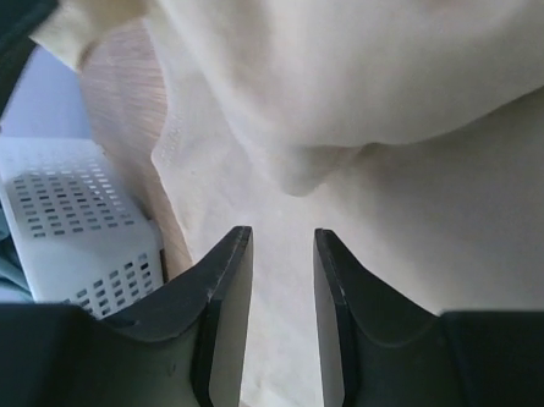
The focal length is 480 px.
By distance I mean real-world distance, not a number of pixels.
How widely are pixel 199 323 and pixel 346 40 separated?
68mm

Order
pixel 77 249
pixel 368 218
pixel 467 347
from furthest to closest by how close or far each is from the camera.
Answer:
1. pixel 77 249
2. pixel 368 218
3. pixel 467 347

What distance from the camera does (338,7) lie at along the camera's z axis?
104 mm

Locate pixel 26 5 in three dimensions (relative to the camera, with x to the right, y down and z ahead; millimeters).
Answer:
(-81, -66, 157)

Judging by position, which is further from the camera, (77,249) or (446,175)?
(77,249)

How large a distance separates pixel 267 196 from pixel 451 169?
0.106 m

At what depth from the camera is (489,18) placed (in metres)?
0.088

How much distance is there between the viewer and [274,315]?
251mm

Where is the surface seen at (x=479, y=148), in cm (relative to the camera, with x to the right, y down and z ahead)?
(4.8, -1.3, 10.9)

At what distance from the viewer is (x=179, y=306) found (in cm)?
8.6

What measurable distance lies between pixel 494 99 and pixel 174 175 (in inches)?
8.61

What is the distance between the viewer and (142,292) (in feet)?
1.398

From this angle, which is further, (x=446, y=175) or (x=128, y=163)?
(x=128, y=163)

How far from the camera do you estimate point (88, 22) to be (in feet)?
0.527

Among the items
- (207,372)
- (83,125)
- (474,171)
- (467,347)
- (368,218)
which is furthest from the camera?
(83,125)

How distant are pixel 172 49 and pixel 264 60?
143 millimetres

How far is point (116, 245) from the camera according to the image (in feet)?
1.284

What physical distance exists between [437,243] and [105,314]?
33.5cm

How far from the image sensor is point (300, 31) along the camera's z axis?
0.369 ft

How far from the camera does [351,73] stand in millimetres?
106

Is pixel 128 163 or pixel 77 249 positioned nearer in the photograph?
pixel 77 249

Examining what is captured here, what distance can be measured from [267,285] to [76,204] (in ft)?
0.774

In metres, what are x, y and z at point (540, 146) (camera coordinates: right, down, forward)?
(0.055, -0.012, 0.095)
